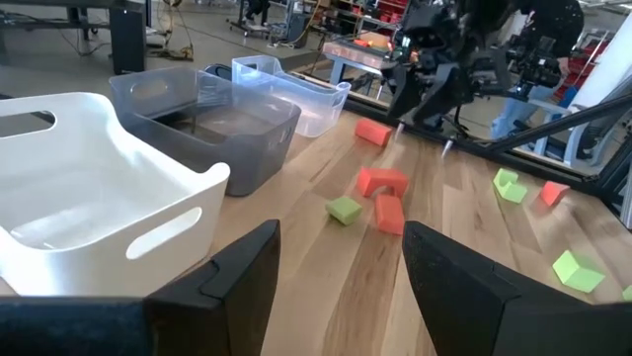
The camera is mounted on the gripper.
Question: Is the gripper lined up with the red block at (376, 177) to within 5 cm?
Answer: no

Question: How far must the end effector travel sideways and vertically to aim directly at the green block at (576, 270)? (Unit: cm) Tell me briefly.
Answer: Translate 28.1 cm to the right and 16.2 cm down.

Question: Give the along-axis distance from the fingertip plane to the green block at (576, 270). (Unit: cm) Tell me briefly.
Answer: About 20.7 cm.

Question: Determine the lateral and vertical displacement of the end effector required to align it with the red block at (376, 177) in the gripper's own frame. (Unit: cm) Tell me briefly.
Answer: Move 6.6 cm to the right and 8.6 cm down.

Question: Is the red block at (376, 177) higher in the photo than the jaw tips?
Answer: Yes.

